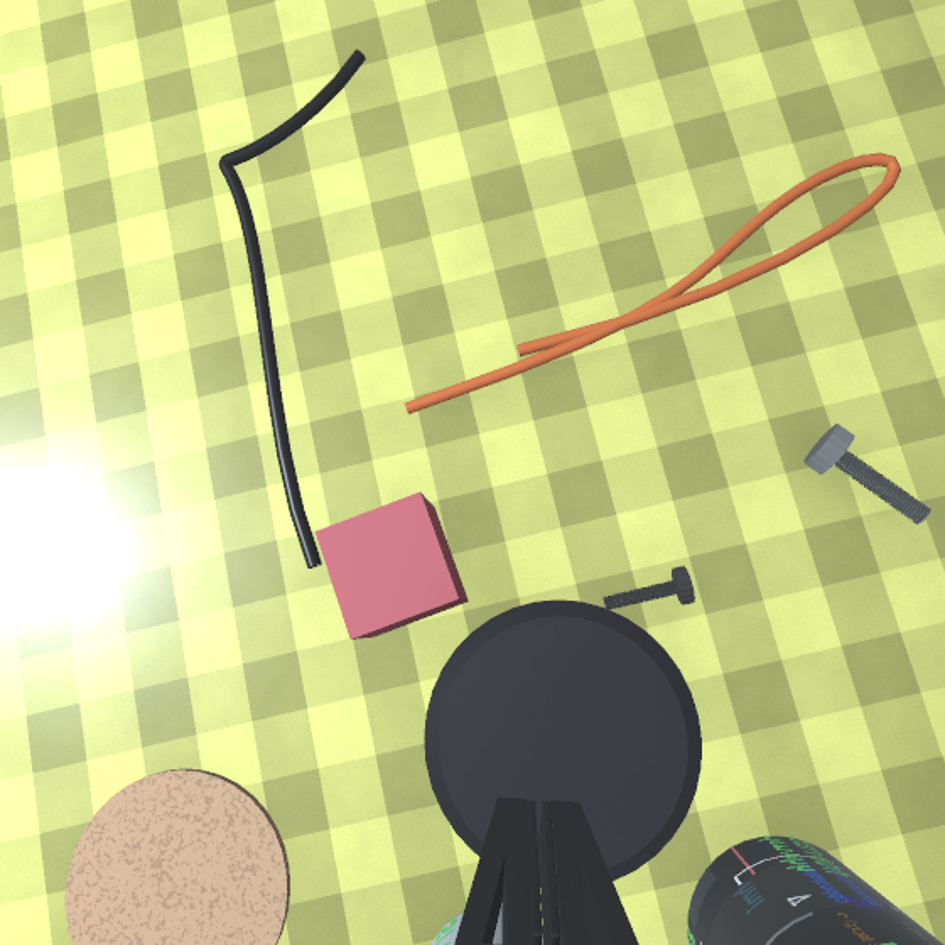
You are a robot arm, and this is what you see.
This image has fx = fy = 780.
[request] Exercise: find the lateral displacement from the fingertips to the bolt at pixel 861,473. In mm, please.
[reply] I'd say 131 millimeters to the right.
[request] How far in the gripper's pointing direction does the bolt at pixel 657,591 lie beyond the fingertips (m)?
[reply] 0.174 meters along the approach axis.
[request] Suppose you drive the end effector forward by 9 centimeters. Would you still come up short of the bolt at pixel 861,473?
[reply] Yes
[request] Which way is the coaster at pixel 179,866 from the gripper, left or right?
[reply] Left for the coaster at pixel 179,866.
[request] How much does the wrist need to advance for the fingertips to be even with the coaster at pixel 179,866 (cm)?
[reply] About 13.2 centimeters along the axis.
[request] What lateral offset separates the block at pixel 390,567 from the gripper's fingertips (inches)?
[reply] Something like 1.7 inches to the left.
